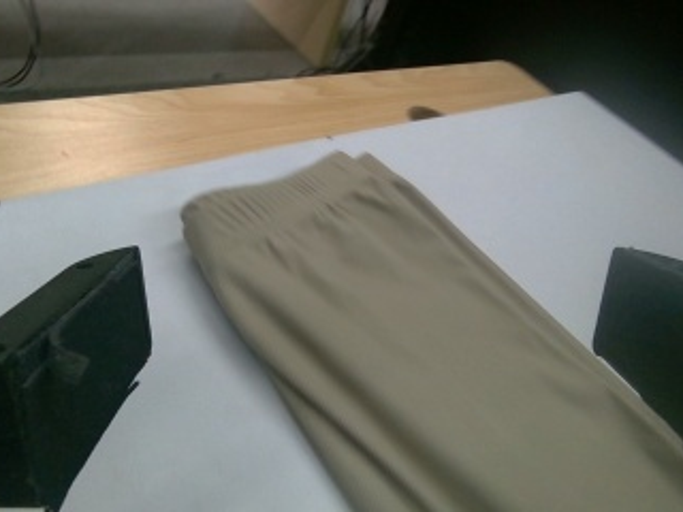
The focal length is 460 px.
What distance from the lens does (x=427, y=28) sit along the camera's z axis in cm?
137.6

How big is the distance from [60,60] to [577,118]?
149.4 cm

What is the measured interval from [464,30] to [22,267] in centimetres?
130.7

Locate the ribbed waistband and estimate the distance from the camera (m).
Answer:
(297, 197), 0.275 m

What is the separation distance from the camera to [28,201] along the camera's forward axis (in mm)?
210

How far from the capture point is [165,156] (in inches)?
11.44

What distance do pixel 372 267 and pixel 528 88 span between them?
439 mm

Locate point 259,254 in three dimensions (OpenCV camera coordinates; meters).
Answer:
(-0.042, -0.001, 0.234)

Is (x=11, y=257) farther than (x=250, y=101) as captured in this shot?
No

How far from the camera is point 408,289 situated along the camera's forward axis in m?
0.25

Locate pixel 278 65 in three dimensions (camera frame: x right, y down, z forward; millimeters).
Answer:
(-247, -747, 1798)

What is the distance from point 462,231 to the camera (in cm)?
30.7

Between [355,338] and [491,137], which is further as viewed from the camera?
[491,137]

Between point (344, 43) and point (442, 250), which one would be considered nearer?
point (442, 250)

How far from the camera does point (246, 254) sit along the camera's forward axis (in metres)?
0.23

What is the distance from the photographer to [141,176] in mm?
245

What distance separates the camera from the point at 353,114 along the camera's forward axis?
1.319 feet

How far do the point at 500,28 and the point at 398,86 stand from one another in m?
0.82
